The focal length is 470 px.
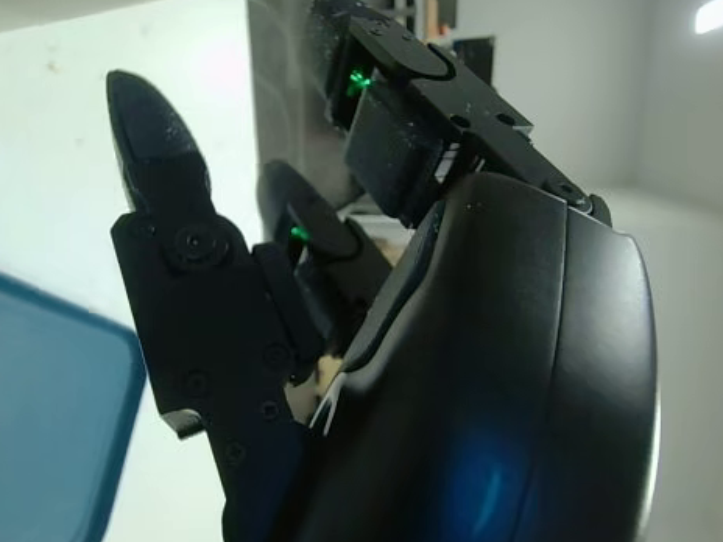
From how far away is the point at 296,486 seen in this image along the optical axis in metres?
0.065

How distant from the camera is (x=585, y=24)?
3.622 metres

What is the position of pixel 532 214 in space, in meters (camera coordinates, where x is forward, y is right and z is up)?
(0.073, 0.025, 0.008)

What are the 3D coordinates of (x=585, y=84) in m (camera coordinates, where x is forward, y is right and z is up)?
(3.737, 1.690, 1.412)

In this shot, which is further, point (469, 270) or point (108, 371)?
point (108, 371)

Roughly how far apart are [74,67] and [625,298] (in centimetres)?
36.5

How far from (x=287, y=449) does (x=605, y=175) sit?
4.358 metres

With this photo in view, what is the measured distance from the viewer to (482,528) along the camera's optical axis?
0.049 m

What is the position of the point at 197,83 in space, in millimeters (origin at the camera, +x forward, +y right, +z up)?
(474, -169, 193)

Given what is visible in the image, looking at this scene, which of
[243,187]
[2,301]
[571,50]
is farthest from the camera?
[571,50]

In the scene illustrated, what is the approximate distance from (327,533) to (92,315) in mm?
324

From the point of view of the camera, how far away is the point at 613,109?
12.373 feet

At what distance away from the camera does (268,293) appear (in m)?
0.081

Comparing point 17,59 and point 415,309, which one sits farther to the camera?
point 17,59

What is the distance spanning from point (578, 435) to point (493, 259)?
0.024m

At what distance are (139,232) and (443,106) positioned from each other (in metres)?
0.062

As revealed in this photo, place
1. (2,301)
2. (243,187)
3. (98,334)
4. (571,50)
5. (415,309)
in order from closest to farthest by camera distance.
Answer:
(415,309)
(2,301)
(98,334)
(243,187)
(571,50)

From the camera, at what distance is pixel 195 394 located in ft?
0.227

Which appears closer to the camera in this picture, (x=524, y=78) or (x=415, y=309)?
(x=415, y=309)

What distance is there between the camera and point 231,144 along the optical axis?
54.5 centimetres

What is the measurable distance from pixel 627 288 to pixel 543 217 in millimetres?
16

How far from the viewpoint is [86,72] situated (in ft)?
1.055

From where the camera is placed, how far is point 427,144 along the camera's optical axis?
91 millimetres
